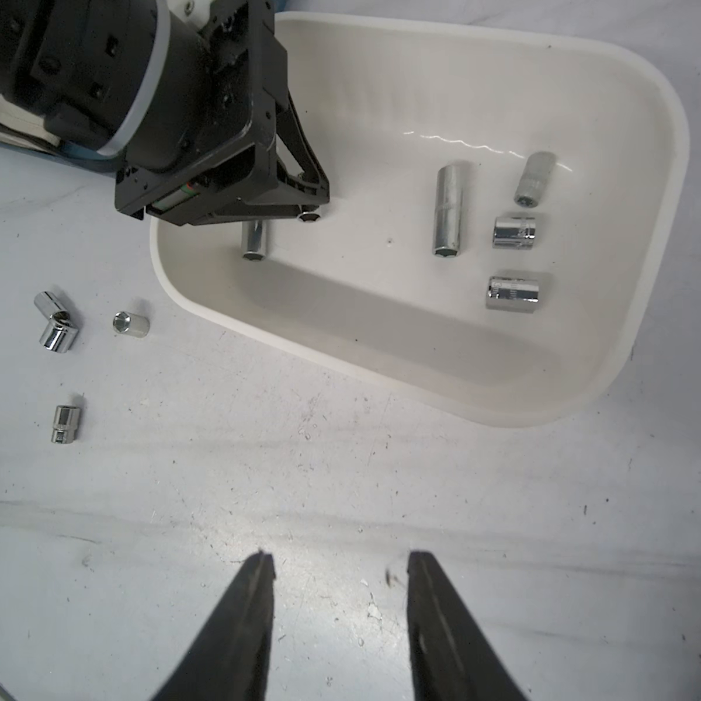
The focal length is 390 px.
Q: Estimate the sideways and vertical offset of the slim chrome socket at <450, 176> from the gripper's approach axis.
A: 6.3 cm right and 7.0 cm up
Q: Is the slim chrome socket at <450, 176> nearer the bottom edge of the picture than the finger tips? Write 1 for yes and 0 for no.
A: 0
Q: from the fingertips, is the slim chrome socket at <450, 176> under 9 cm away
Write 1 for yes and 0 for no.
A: 0
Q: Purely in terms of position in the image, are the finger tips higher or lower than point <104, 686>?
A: higher
